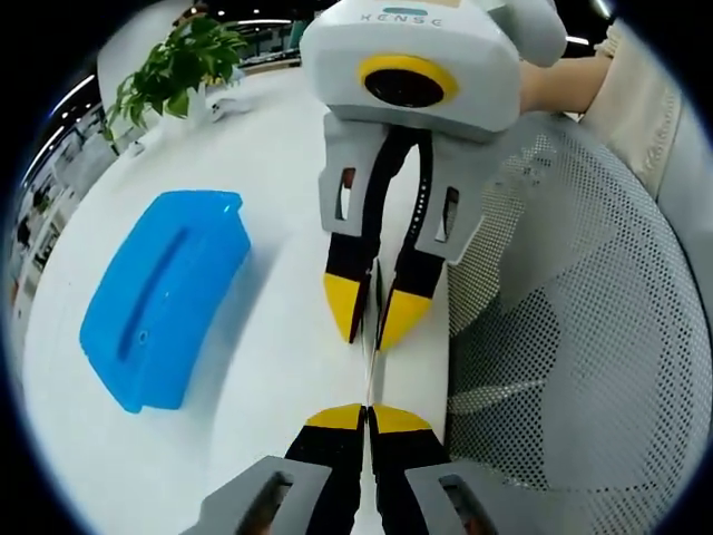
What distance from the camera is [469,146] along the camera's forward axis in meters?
0.083

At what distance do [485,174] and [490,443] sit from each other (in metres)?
0.179

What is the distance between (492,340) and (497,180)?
0.559ft

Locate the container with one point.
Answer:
[168,294]

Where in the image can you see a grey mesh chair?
(557, 336)

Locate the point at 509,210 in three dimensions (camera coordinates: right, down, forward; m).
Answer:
(0.142, -0.081, 0.198)

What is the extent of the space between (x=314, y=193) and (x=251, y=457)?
0.241 meters

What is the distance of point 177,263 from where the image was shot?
0.170 m

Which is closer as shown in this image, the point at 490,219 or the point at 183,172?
the point at 490,219

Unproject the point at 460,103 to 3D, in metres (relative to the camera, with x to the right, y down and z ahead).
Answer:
(0.029, -0.059, 0.053)

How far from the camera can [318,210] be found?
0.702ft

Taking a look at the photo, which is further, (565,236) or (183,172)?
(183,172)

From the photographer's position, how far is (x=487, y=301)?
0.196 meters

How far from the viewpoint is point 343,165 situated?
10.1 centimetres

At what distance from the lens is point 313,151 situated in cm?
27.4

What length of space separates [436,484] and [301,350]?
121 mm

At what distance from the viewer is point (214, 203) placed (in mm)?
152

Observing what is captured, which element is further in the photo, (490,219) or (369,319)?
(490,219)

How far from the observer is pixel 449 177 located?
93mm
